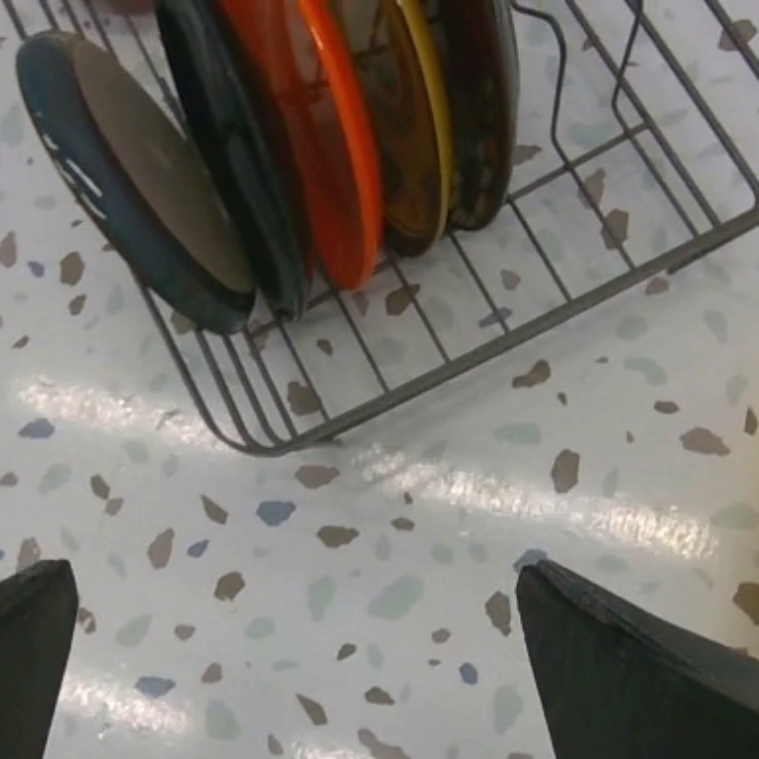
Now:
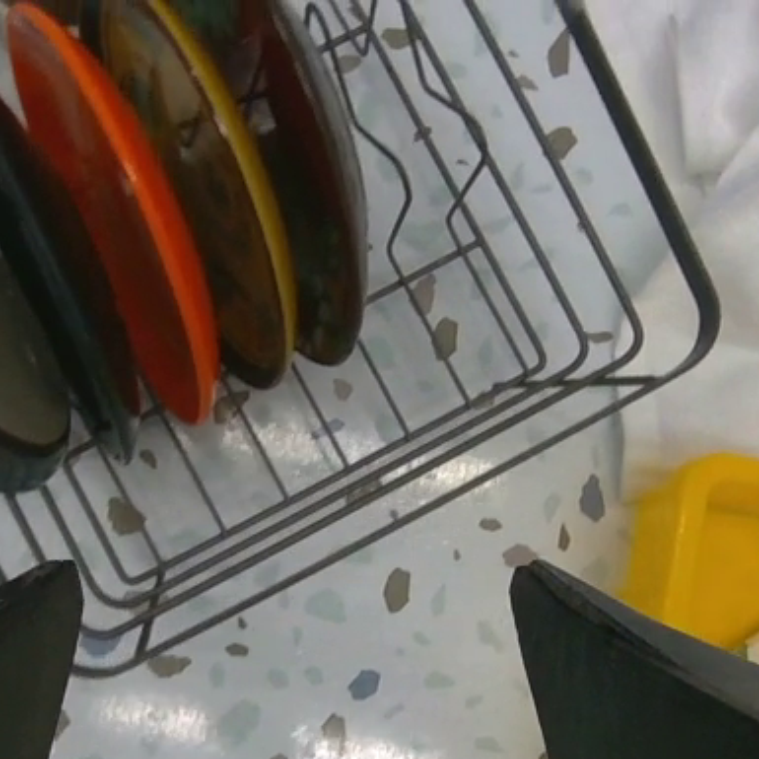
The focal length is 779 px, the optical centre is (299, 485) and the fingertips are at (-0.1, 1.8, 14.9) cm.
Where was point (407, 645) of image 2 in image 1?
[576, 526]
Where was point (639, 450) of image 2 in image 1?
out of view
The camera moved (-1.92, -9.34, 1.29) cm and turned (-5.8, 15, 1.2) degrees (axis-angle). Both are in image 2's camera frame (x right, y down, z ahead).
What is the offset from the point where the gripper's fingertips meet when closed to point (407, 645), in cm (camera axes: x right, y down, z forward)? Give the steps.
Match in image 1: (576, 526)
Lens distortion: small
Without the rotation = (576, 526) rotated by (5.8, -15, -1.2) degrees = (361, 443)
Parallax in y = 443 - 645 = -202 px
Pixels from centre = 443 - 485 = -42 px
Depth = (focal length · move down - pixels from centre · move ahead) / parallax = (779 · (-9.34) - (-42) · 1.29) / (-202) = (-7275.86 - (-54.18)) / (-202) = -7221.68 / (-202) = 35.8 cm
Right of the camera = (x - centre x) · depth / focal length = (407 - 299) · 35.8 / 779 = 5.0 cm
Down from the camera = (y - centre y) · depth / focal length = (645 - 485) · 35.8 / 779 = 7.4 cm
From the fingertips = (right, down, depth) - fingertips = (5.0, 7.4, 35.8) - (-0.1, 1.8, 14.9) = (5.1, 5.6, 20.9) cm
Between the fingers? no
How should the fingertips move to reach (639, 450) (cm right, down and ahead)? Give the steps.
Match in image 1: out of view, so can't triangulate
Estimated depth ≈ 35.8 cm
Right of the camera ≈ 15.8 cm
Down from the camera ≈ -1.6 cm
From the fingertips = (right, down, depth) - fingertips = (15.8, -1.6, 35.8) - (-0.1, 1.8, 14.9) = (15.9, -3.4, 20.9) cm
Between the fingers? no
